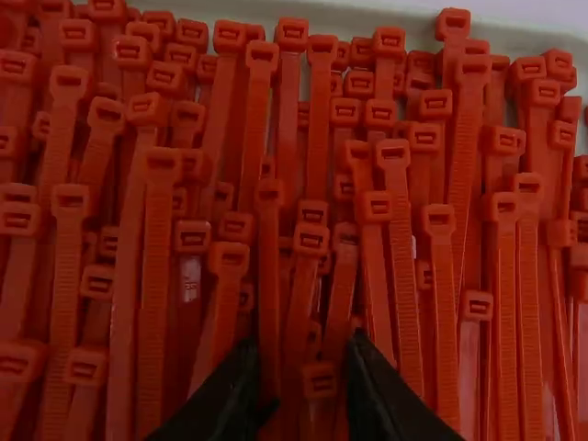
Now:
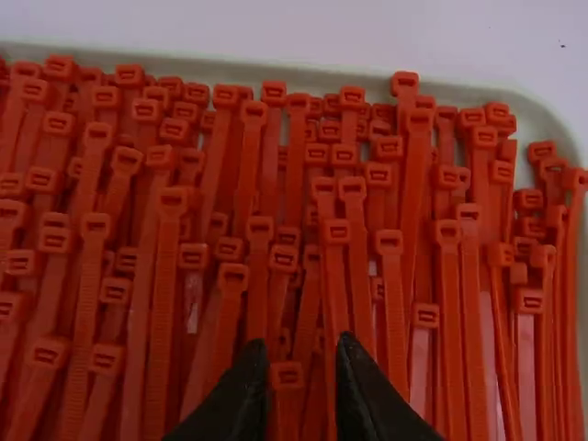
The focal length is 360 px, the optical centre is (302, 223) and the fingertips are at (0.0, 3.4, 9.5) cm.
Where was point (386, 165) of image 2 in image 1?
[433, 126]
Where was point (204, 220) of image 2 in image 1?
[206, 192]
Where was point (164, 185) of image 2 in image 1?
[152, 145]
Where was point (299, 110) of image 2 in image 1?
[324, 56]
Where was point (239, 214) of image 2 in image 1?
[246, 183]
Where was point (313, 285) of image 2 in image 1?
[346, 271]
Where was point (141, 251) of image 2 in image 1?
[123, 229]
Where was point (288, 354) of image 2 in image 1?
[318, 355]
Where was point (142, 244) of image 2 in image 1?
[125, 221]
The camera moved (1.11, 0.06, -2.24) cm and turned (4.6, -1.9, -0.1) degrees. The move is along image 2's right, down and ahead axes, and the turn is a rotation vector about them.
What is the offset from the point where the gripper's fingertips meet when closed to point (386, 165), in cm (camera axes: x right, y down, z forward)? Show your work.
In image 1: (433, 126)
Lens distortion: small
Corrected for the turn = (433, 126) rotated by (-4.6, 1.9, 0.1) degrees = (444, 156)
Shift in x = 444 - 386 = 58 px
Pixels from centre = 444 - 302 = 142 px
Depth = (focal length * move right - pixels from centre * move ahead) / shift = (360 * 1.11 - 142 * (-2.24)) / 58 = (399.6 - (-318.08)) / 58 = 717.68 / 58 = 12.4 cm
Right of the camera = (x - centre x) * depth / focal length = (386 - 302) * 12.4 / 360 = 2.9 cm
Down from the camera = (y - centre y) * depth / focal length = (165 - 223) * 12.4 / 360 = -2.0 cm
Offset = (right, down, depth) - fingertips = (2.9, -2.0, 12.4) - (0.0, 3.4, 9.5) = (2.9, -5.4, 2.9) cm
If I closed now, would that point be between the fingertips? no
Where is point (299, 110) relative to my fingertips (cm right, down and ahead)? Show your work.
In image 1: (324, 56)
Lens distortion: small
Corrected for the turn = (324, 56) rotated by (-4.6, 1.9, 0.1) degrees = (335, 90)
Shift in x = 335 - 299 = 36 px
Pixels from centre = 335 - 302 = 33 px
Depth = (focal length * move right - pixels from centre * move ahead) / shift = (360 * 1.11 - 33 * (-2.24)) / 36 = (399.6 - (-73.92)) / 36 = 473.52 / 36 = 13.2 cm
Right of the camera = (x - centre x) * depth / focal length = (299 - 302) * 13.2 / 360 = -0.1 cm
Down from the camera = (y - centre y) * depth / focal length = (110 - 223) * 13.2 / 360 = -4.1 cm
Offset = (right, down, depth) - fingertips = (-0.1, -4.1, 13.2) - (0.0, 3.4, 9.5) = (-0.1, -7.5, 3.7) cm
If I closed now, would that point be between the fingertips? no
